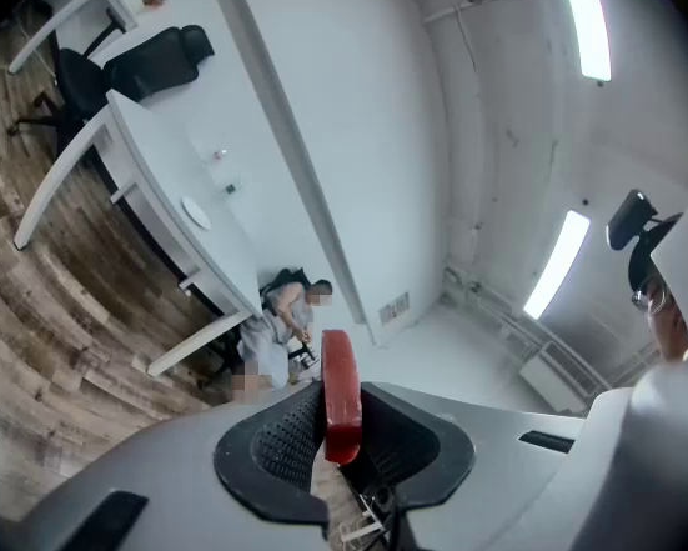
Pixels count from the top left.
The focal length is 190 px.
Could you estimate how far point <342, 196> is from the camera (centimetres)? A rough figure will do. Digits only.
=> 158
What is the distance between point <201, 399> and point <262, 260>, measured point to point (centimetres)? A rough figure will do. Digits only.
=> 123
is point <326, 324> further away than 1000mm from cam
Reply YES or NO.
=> YES
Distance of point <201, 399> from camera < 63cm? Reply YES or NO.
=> NO
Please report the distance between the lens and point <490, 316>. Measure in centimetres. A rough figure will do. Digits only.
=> 268
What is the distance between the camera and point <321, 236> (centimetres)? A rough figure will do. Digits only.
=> 184
